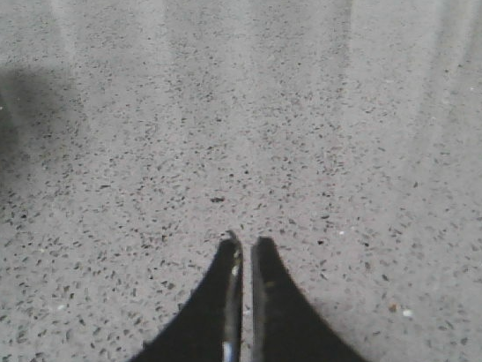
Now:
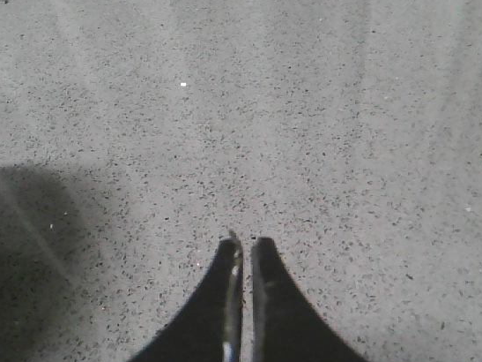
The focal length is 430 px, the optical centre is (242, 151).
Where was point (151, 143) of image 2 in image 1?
[118, 55]
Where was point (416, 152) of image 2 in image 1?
[391, 69]
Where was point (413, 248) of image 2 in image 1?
[384, 134]
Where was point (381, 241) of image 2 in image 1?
[351, 128]
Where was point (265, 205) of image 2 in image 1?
[232, 101]
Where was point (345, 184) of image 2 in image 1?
[317, 89]
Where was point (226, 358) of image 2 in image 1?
on the gripper
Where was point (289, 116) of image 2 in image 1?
[265, 42]
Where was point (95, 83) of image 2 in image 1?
[69, 13]
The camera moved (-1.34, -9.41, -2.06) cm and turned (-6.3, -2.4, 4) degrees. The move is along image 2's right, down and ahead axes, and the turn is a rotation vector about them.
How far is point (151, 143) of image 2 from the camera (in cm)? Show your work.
Match in image 1: (118, 55)
Lens distortion: small
With the camera's turn undone = (118, 55) rotated by (6.3, 2.4, -4) degrees = (126, 14)
Disparity in y = 14 - 143 = -129 px
Pixels from centre = 14 - 151 = -137 px
Depth = (focal length · move down - pixels from centre · move ahead) / disparity = (430 · (-9.41) - (-137) · (-2.06)) / (-129) = (-4046.3 - 282.22) / (-129) = -4328.52 / (-129) = 33.6 cm
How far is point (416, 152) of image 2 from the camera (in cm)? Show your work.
Match in image 1: (391, 69)
Lens distortion: small
With the camera's turn undone = (391, 69) rotated by (6.3, 2.4, -4) degrees = (408, 6)
Disparity in y = 6 - 152 = -146 px
Pixels from centre = 6 - 151 = -145 px
Depth = (focal length · move down - pixels from centre · move ahead) / disparity = (430 · (-9.41) - (-145) · (-2.06)) / (-146) = (-4046.3 - 298.7) / (-146) = -4345 / (-146) = 29.8 cm
